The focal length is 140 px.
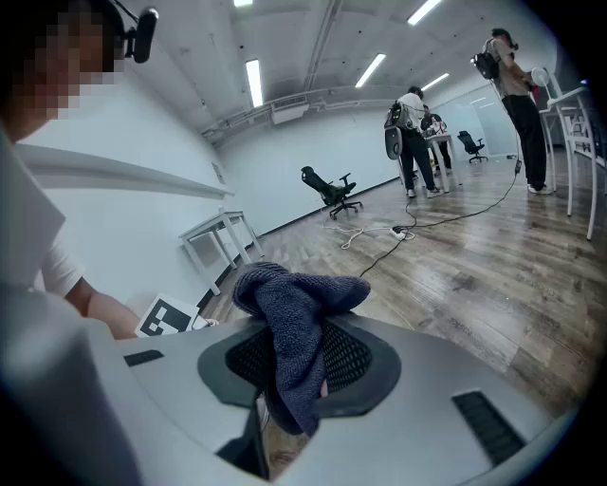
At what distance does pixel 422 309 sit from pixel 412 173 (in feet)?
6.976

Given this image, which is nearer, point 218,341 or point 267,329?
point 218,341

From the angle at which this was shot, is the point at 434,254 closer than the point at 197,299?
Yes

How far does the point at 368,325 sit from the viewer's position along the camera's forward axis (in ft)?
0.226

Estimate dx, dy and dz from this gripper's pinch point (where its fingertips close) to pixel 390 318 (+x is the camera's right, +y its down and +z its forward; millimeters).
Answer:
(367, 265, 387)

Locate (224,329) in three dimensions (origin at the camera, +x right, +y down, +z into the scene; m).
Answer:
(-0.042, 0.048, 0.065)

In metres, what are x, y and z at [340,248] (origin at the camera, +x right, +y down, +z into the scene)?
(0.351, 0.067, 1.318)

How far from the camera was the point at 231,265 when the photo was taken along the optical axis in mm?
2130

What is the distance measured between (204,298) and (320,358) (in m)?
1.718

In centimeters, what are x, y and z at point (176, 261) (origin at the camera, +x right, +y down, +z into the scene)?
(-126.0, 20.6, 116.2)

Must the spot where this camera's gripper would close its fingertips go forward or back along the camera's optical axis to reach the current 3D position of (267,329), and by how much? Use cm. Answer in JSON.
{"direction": "back", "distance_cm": 3.1}

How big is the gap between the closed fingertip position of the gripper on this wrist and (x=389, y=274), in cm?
80.8

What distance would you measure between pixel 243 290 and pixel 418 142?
2297mm

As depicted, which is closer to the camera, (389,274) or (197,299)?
(389,274)

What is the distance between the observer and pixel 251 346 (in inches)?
2.47

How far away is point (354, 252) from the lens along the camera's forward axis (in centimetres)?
114.6

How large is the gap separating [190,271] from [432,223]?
7.801ft

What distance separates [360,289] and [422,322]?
1.899 ft

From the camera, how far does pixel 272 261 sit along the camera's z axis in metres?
1.735

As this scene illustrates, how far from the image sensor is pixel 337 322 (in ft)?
0.254

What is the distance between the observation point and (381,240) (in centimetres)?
110.7

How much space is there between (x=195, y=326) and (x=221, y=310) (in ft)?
3.926

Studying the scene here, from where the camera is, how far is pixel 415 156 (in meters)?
1.425

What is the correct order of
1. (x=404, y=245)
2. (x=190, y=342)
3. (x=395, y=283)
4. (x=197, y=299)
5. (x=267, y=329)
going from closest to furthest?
(x=190, y=342)
(x=267, y=329)
(x=395, y=283)
(x=404, y=245)
(x=197, y=299)

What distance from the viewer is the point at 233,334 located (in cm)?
6.2

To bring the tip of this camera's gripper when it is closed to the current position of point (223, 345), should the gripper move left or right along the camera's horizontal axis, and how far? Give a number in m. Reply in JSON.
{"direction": "left", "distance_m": 0.028}

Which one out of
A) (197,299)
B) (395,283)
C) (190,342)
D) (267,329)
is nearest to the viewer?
(190,342)
